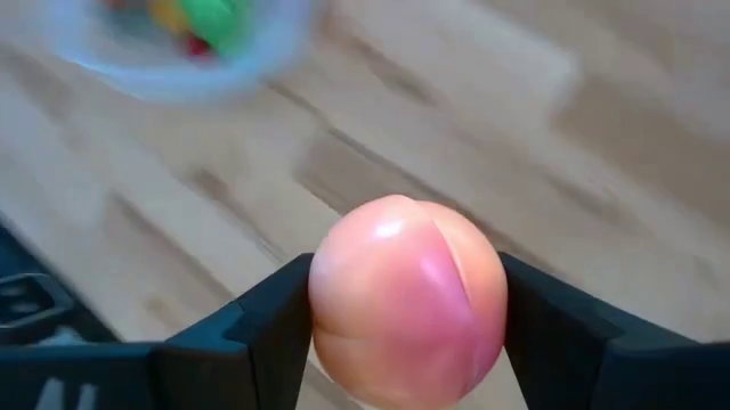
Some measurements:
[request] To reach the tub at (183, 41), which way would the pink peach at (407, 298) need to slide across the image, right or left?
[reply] Left
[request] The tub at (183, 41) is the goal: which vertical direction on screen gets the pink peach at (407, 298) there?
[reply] Up
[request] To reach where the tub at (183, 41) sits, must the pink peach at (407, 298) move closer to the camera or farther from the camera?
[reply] Farther
